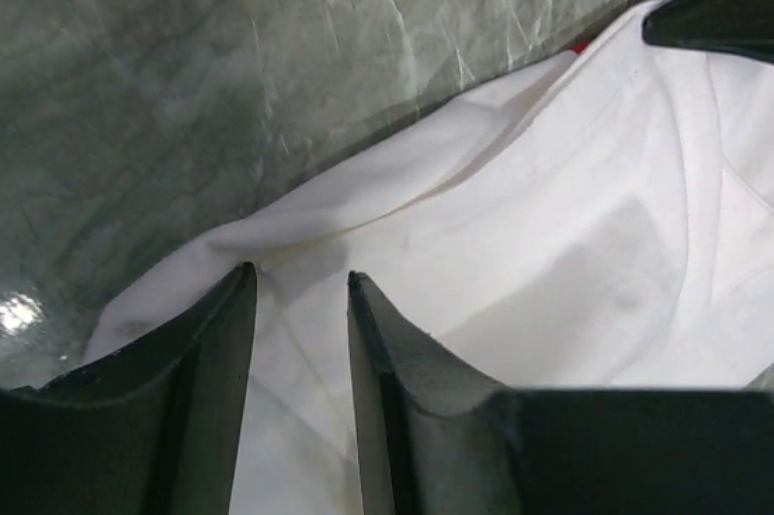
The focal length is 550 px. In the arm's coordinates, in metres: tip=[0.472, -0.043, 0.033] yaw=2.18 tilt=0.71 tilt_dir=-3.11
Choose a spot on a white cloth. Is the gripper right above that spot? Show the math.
White cloth: pixel (569, 223)
Where the gripper would land: (277, 259)
Error right in the picture ≈ 0.116 m
Error up in the picture ≈ -0.002 m
Picture right, in the arm's axes = (cos(yaw), sin(yaw)) = (cos(2.18), sin(2.18)) = (-0.572, 0.820)
Picture up, in the arm's axes = (-sin(yaw), cos(yaw)) = (-0.820, -0.572)
Move = error right × picture right + error up × picture up = 0.116 × (-0.572, 0.820) + (-0.002) × (-0.820, -0.572) = (-0.065, 0.096) m
New position = tip + move = (0.472, -0.043) + (-0.065, 0.096) = (0.407, 0.053) m
Length of the move = √((-0.065)² + 0.096²) = 0.116 m
Lined up (within 0.02 m)? 0.116 ≥ 0.02, so no
